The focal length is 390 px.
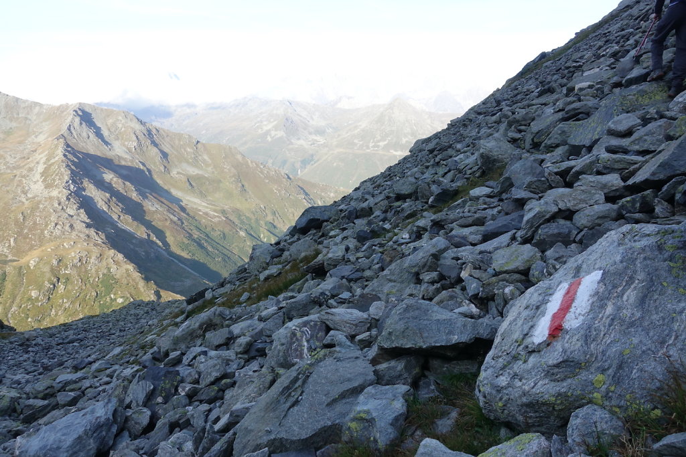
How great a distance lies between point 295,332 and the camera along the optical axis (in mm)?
9672

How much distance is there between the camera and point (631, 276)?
512cm

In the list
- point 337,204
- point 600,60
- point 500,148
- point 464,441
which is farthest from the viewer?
point 337,204

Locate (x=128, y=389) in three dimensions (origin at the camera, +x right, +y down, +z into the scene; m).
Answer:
(-6.60, 4.94, 11.85)

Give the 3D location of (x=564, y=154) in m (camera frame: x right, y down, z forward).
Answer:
(8.01, -2.67, 13.96)

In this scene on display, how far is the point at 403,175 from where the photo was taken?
3167 cm

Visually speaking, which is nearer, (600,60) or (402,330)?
(402,330)

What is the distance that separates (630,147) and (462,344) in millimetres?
8361

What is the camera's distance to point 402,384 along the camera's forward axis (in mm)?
6719

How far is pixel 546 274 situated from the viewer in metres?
8.02

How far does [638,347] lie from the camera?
14.9 ft

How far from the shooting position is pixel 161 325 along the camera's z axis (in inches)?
1068

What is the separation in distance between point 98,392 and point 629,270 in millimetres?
16923

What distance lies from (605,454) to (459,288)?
18.1 feet

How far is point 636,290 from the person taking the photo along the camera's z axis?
499 cm

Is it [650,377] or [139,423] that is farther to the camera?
[139,423]

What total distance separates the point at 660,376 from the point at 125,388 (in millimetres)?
13387

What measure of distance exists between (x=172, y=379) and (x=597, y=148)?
14591 millimetres

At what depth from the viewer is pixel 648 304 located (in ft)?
15.8

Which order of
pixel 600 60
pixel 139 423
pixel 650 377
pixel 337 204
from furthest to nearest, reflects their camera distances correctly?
pixel 337 204 → pixel 600 60 → pixel 139 423 → pixel 650 377

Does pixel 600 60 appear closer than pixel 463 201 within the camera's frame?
No

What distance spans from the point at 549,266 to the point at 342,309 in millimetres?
5009

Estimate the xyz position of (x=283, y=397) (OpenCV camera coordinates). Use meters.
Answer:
(-1.14, 3.21, 7.34)
